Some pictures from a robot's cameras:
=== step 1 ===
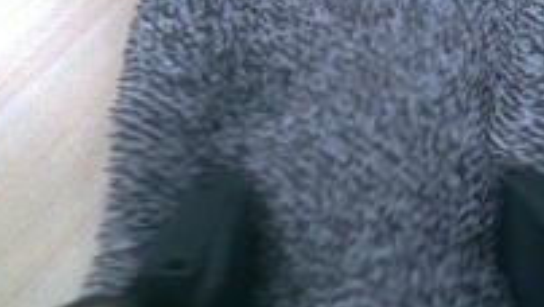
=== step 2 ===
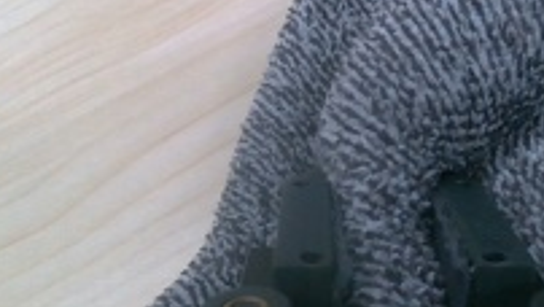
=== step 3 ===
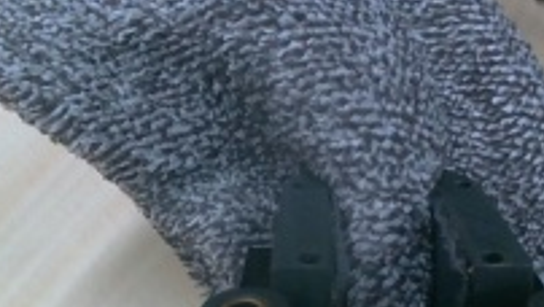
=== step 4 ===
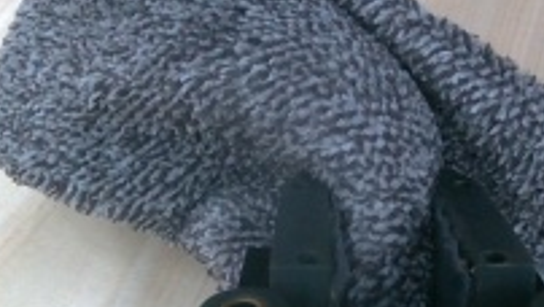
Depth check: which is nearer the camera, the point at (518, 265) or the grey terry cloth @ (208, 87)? The point at (518, 265) is closer to the camera.
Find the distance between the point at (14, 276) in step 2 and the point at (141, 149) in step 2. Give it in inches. Looks like 1.8 in.
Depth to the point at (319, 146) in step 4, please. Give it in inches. Depth: 3.4 in.
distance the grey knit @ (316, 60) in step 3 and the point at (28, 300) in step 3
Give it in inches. My estimate is 5.3 in.
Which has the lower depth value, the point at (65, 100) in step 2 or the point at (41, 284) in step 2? the point at (41, 284) in step 2
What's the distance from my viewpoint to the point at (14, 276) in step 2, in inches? About 6.1 in.
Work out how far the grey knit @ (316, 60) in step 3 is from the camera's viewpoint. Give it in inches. Roughly 3.8 in from the viewpoint.
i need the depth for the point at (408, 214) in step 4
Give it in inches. 3.3 in.
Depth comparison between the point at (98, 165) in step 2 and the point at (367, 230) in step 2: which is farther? The point at (98, 165) in step 2 is farther.
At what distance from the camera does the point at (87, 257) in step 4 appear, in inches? Close to 6.2 in.
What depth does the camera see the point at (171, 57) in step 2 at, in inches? Roughly 6.8 in from the viewpoint.
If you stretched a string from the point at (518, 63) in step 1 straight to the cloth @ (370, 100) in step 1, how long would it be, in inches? My estimate is 1.1 in.
